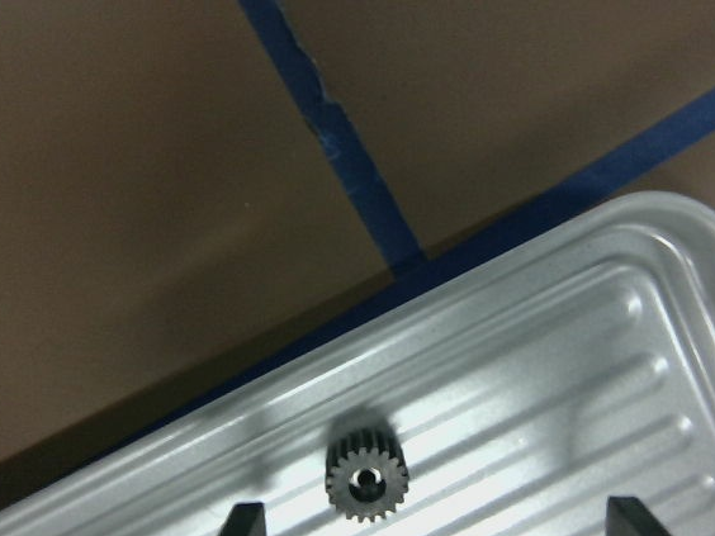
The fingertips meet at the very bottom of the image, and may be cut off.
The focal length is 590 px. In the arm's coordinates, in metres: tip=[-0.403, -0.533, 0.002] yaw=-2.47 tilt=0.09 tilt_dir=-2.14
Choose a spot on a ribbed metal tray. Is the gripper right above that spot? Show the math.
Ribbed metal tray: at (605, 360)
Going straight down, the gripper lands at: (429, 507)
Offset right in the image ≈ 0.050 m
Offset up in the image ≈ 0.041 m
Image right, in the arm's axes = (cos(yaw), sin(yaw)) = (cos(-2.47), sin(-2.47)) = (-0.783, -0.622)
Image up, in the arm's axes = (-sin(yaw), cos(yaw)) = (0.622, -0.783)
Move = offset right × image right + offset up × image up = 0.050 × (-0.783, -0.622) + 0.041 × (0.622, -0.783) = (-0.014, -0.063) m
Target = tip + move = (-0.403, -0.533) + (-0.014, -0.063) = (-0.417, -0.596) m
Distance to move = √((-0.014)² + (-0.063)²) = 0.065 m
Lined up (within 0.02 m)? 0.065 ≥ 0.02, so no
